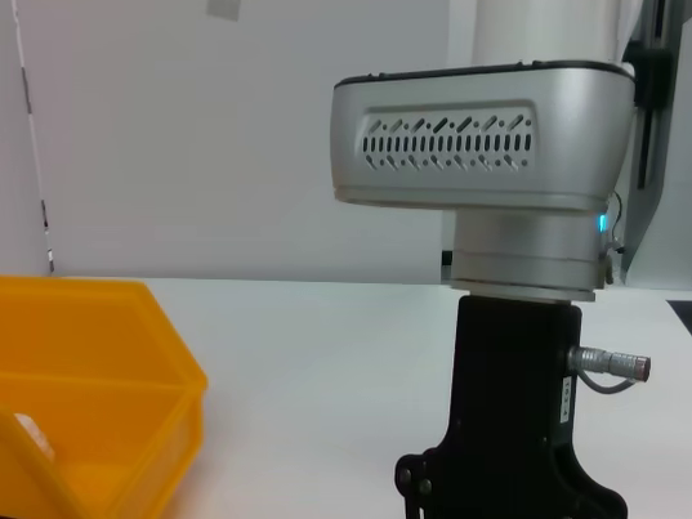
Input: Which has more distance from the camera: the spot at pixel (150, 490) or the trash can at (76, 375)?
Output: The trash can at (76, 375)
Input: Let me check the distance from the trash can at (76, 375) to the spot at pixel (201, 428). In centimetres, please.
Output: 8.0 cm
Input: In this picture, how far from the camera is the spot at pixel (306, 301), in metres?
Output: 0.722 m
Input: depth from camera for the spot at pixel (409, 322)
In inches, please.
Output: 26.6 in
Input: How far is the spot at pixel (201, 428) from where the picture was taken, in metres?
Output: 0.455 m
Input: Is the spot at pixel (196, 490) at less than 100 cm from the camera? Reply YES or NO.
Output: YES
